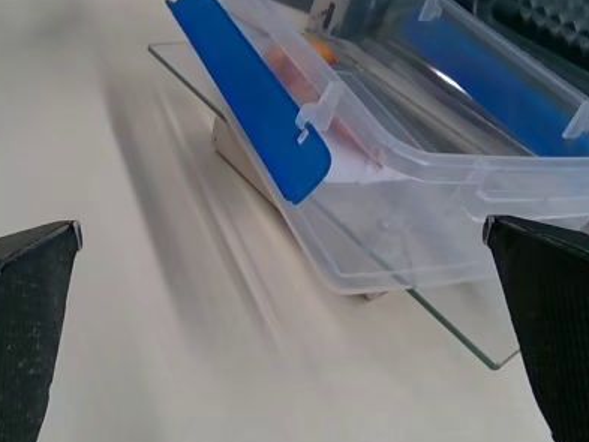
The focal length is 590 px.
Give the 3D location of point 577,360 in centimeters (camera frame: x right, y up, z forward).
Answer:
(3.6, -1.8, 7.7)

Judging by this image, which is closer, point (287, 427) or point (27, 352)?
point (27, 352)

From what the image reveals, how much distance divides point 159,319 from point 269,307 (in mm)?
44

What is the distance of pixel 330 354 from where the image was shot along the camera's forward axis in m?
0.228

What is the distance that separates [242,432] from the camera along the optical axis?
19.2 cm

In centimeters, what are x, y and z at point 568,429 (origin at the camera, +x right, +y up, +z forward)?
(3.5, -2.7, 7.9)

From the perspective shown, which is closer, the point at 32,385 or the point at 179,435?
the point at 32,385

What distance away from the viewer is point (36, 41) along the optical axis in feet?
1.154

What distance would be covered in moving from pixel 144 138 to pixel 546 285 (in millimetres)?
252

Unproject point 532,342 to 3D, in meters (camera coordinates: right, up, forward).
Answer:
(0.035, -0.018, 0.089)

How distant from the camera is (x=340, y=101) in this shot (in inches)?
7.70

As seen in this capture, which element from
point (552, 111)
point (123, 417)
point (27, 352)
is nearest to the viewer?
point (27, 352)

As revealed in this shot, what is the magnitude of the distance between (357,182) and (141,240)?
9.9 centimetres

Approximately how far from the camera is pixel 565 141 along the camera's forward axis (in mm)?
307

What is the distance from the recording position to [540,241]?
8.7 centimetres

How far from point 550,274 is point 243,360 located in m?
0.148

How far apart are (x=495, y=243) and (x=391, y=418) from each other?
4.98 inches

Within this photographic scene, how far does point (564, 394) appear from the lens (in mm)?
80

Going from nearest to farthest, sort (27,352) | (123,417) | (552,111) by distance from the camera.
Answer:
(27,352) < (123,417) < (552,111)

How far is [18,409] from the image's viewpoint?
2.95 inches

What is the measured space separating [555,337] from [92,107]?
0.283 m

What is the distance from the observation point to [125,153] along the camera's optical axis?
29.1 centimetres

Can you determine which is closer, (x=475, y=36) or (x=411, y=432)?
(x=411, y=432)
